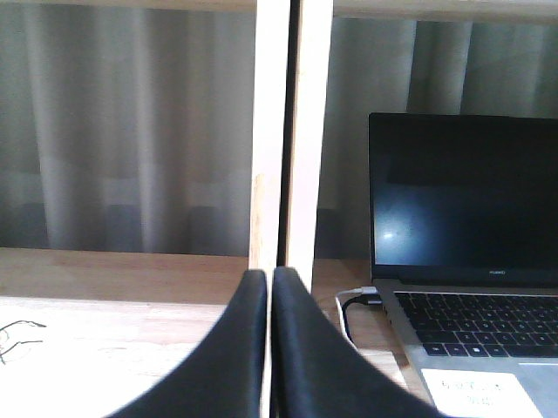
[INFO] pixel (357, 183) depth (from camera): 64.5 centimeters
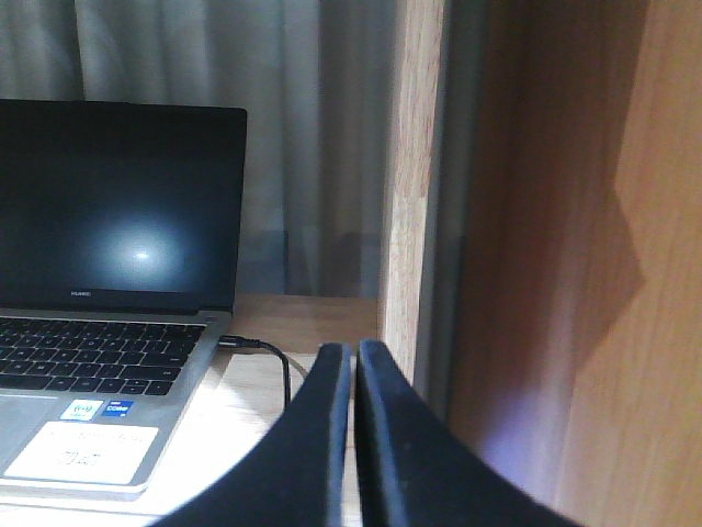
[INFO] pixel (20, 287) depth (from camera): 54.8 centimeters
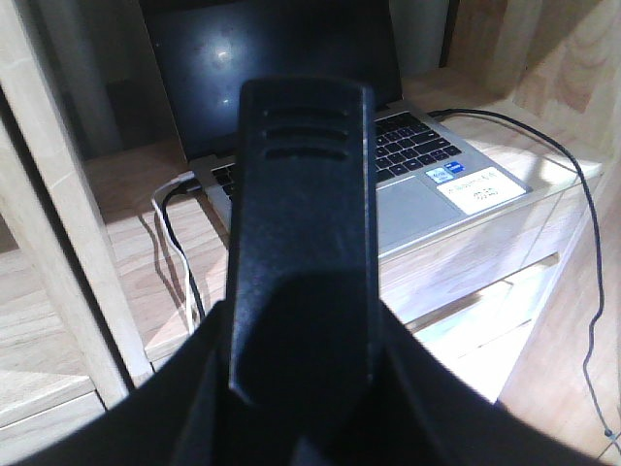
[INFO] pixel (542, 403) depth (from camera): 90.7 centimeters
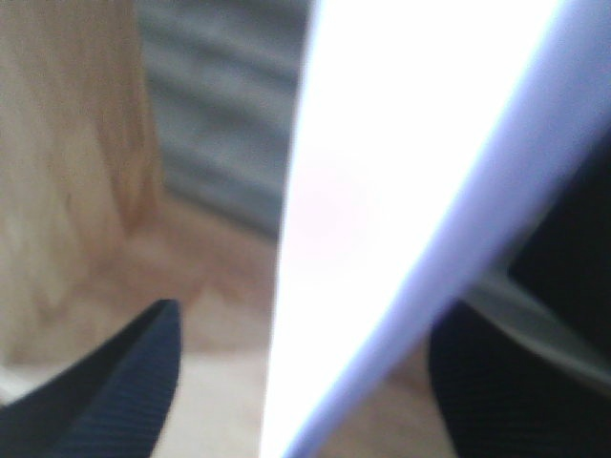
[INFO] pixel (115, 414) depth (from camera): 8.2 centimeters
